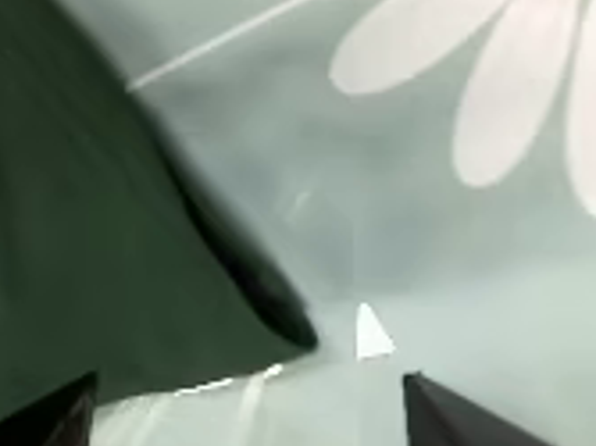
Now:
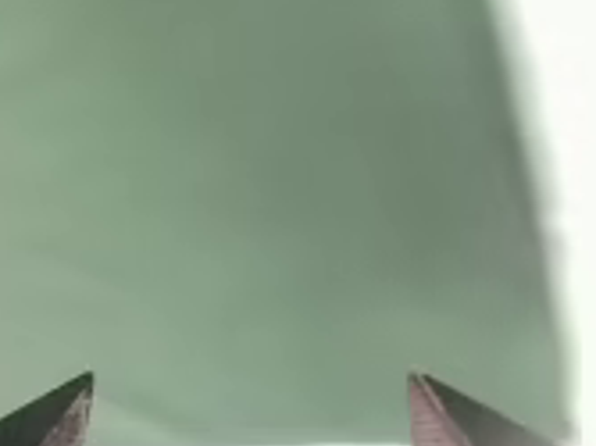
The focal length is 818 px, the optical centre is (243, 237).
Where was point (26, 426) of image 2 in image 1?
on the gripper
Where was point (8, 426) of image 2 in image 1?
on the gripper
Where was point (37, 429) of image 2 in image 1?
on the gripper
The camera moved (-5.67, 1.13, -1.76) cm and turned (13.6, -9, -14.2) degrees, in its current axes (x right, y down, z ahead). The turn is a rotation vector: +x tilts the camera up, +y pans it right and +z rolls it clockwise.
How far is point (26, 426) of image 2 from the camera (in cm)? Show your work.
In image 1: it moves with the camera, so can't triangulate
Estimated depth ≈ 15.9 cm
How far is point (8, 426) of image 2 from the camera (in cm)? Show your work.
In image 1: it moves with the camera, so can't triangulate
Estimated depth ≈ 15.9 cm
